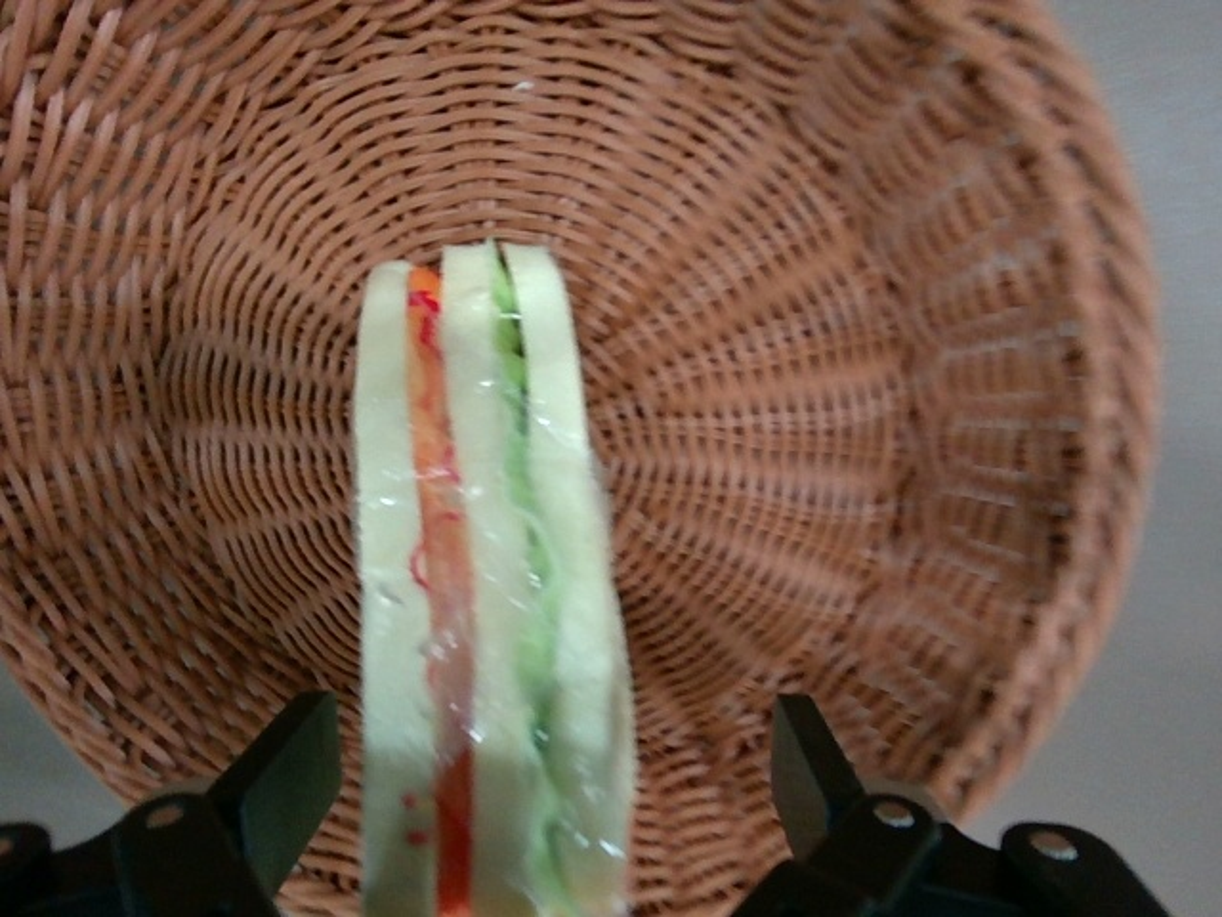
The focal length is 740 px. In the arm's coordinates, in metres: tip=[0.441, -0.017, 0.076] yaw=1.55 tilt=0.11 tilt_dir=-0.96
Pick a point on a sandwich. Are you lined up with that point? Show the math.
Sandwich: pixel (487, 612)
Spot straight below the gripper: (561, 705)
Gap right in the image ~ -0.010 m
Gap up in the image ~ 0.032 m
Image right, in the arm's axes = (cos(yaw), sin(yaw)) = (cos(1.55), sin(1.55)) = (0.021, 1.000)
Image up, in the arm's axes = (-sin(yaw), cos(yaw)) = (-1.000, 0.021)
Move = gap right * image right + gap up * image up = -0.010 * (0.021, 1.000) + 0.032 * (-1.000, 0.021) = (-0.032, -0.009) m
New position = tip + move = (0.441, -0.017) + (-0.032, -0.009) = (0.409, -0.026) m
Length of the move = sqrt((-0.032)**2 + (-0.009)**2) = 0.033 m
Lined up (within 0.02 m)? 0.033 >= 0.02, so no
